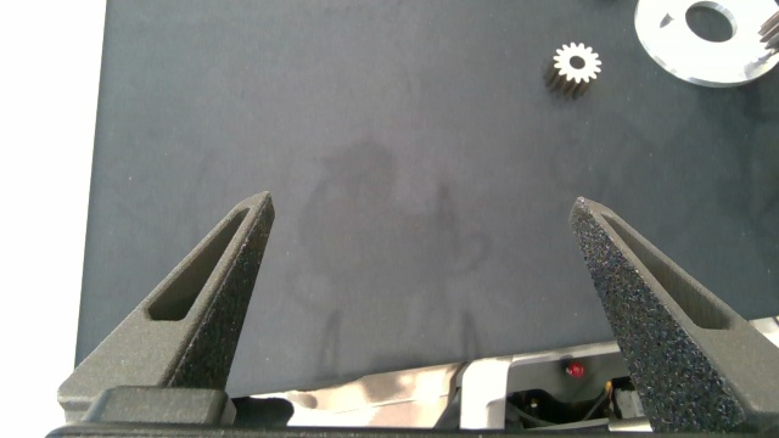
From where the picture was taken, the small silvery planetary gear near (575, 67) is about 364 millimetres away.
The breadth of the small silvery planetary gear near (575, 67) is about 40 millimetres.
